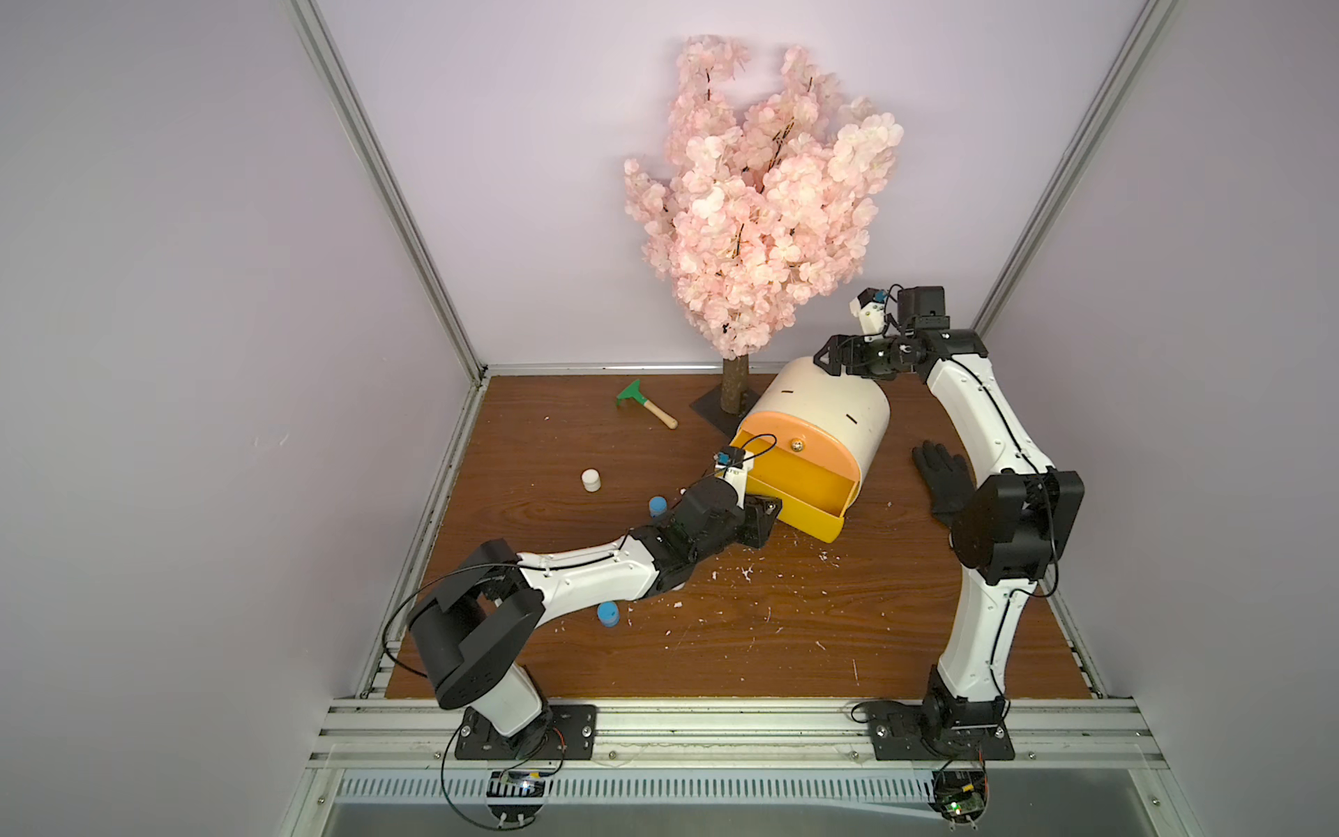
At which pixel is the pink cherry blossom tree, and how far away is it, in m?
(738, 247), 0.684 m
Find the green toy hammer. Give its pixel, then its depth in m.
(634, 389), 1.150 m
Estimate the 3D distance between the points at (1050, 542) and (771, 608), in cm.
45.3
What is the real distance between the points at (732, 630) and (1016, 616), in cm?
41.9
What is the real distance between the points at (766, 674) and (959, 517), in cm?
41.9
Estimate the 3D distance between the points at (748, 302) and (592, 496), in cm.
50.9
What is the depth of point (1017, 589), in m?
0.572
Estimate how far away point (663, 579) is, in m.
0.625
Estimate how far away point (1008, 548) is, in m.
0.541
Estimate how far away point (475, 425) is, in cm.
114.1
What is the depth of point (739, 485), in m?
0.748
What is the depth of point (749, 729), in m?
0.761
